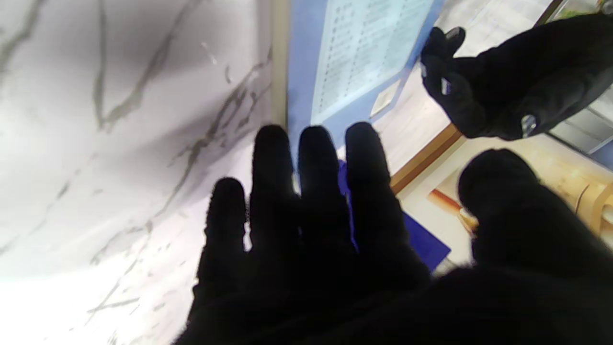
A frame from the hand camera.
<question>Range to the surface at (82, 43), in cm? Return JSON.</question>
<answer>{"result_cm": 6.6}</answer>
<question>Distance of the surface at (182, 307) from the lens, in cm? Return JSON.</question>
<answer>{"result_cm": 23.2}</answer>
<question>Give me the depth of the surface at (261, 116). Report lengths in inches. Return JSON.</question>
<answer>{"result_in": 5.7}</answer>
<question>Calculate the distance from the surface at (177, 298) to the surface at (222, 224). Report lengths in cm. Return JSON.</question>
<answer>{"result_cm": 14.7}</answer>
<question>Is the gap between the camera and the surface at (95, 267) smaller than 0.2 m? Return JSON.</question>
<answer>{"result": true}</answer>
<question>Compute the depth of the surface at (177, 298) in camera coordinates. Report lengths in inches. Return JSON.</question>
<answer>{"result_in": 8.3}</answer>
